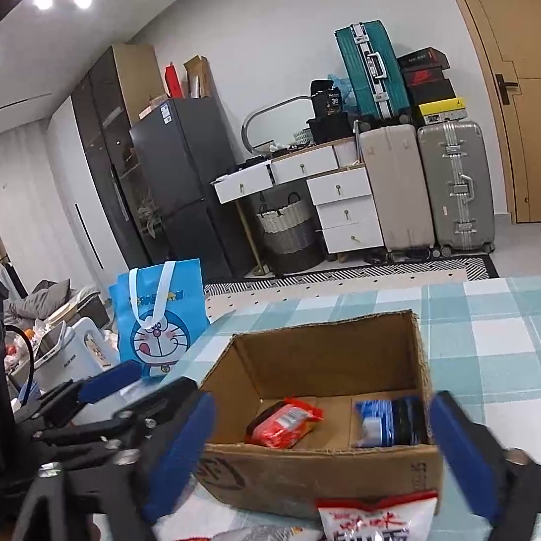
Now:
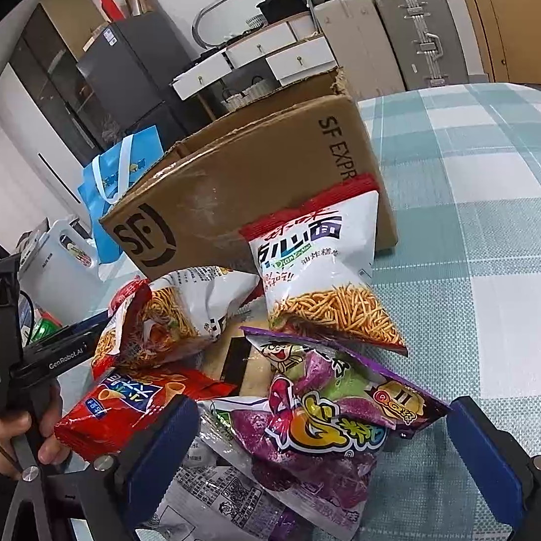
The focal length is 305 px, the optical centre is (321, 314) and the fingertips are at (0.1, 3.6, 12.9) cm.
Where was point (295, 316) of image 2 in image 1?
out of view
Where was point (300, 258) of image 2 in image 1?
out of view
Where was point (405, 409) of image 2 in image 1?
out of view
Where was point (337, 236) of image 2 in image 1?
out of view
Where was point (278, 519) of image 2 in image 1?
out of view
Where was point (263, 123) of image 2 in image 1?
[363, 454]
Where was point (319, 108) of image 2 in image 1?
[414, 456]
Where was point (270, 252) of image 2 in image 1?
out of view
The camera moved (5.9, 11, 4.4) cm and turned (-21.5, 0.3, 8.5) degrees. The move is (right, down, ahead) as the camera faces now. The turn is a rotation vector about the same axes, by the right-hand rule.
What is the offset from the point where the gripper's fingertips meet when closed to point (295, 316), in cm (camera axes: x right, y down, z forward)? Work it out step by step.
Same point in image 1: out of view, so can't triangulate
Depth: about 13.1 cm
Right of the camera = (x - centre x) * depth / focal length = (295 - 321) * 13.1 / 305 = -1.1 cm
Down from the camera = (y - centre y) * depth / focal length = (316 - 314) * 13.1 / 305 = 0.1 cm
From the fingertips = (right, down, depth) - fingertips = (-1.1, 0.1, 13.1) - (0.1, 3.6, 12.9) = (-1.2, -3.5, 0.2) cm
Would closing now pinch that exact spot? no
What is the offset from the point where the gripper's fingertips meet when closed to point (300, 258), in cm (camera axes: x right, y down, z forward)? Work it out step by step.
Same point in image 1: out of view, so can't triangulate
Depth: about 13.9 cm
Right of the camera = (x - centre x) * depth / focal length = (300 - 321) * 13.9 / 305 = -1.0 cm
Down from the camera = (y - centre y) * depth / focal length = (258 - 314) * 13.9 / 305 = -2.6 cm
From the fingertips = (right, down, depth) - fingertips = (-1.0, -2.6, 13.9) - (0.1, 3.6, 12.9) = (-1.1, -6.2, 1.0) cm
Would closing now pinch that exact spot? no
